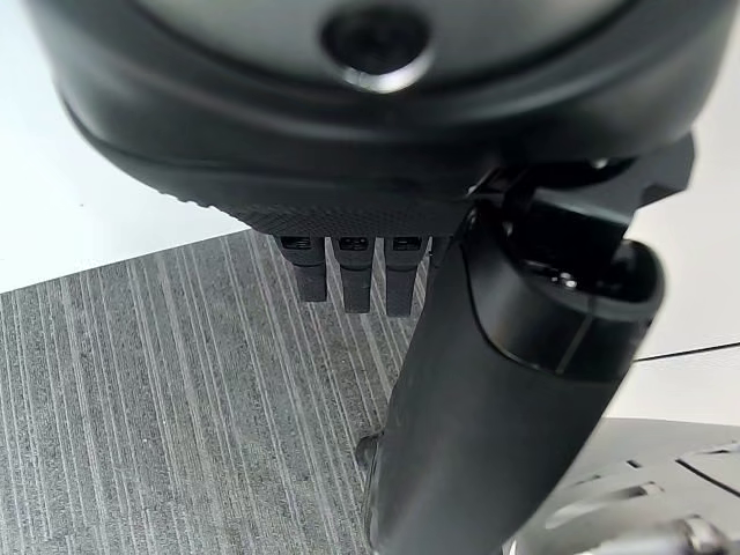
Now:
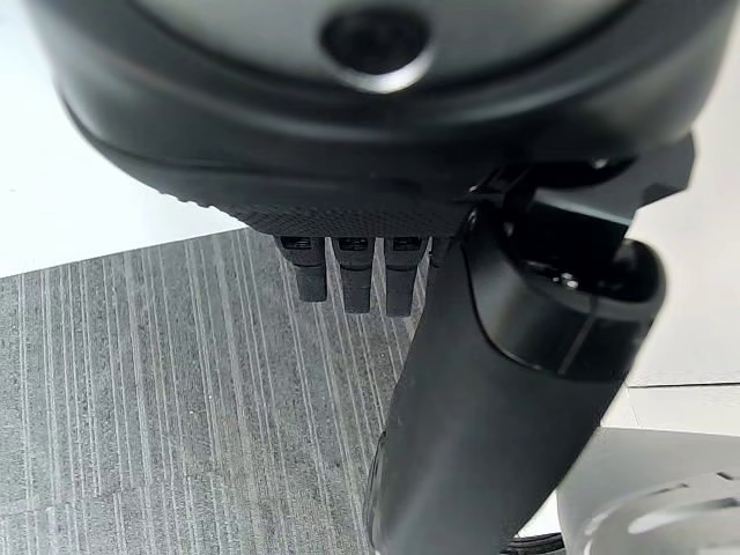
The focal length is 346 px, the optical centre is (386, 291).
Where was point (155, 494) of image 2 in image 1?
[112, 531]
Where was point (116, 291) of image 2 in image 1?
[54, 320]
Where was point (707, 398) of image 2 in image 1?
[644, 370]
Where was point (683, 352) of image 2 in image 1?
hidden
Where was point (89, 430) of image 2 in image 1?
[34, 471]
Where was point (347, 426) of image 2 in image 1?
[313, 437]
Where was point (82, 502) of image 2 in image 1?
[32, 548]
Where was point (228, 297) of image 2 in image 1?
[177, 316]
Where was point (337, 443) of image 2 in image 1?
[303, 455]
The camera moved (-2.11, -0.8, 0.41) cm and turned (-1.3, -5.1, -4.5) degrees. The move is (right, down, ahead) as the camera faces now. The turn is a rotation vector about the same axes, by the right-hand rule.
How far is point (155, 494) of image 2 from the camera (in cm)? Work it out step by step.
Match in image 1: (112, 531)
Lens distortion: small
Without the rotation = (112, 531) rotated by (1.3, 5.1, 4.5) degrees = (146, 486)
Disparity in x = 146 - 155 = -9 px, too small to triangulate
Depth by eye ~ 54.5 cm
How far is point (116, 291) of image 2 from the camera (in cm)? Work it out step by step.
Match in image 1: (54, 320)
Lens distortion: small
Without the rotation = (54, 320) rotated by (1.3, 5.1, 4.5) degrees = (108, 287)
Disparity in x = 108 - 116 = -8 px, too small to triangulate
Depth by eye ~ 59.2 cm
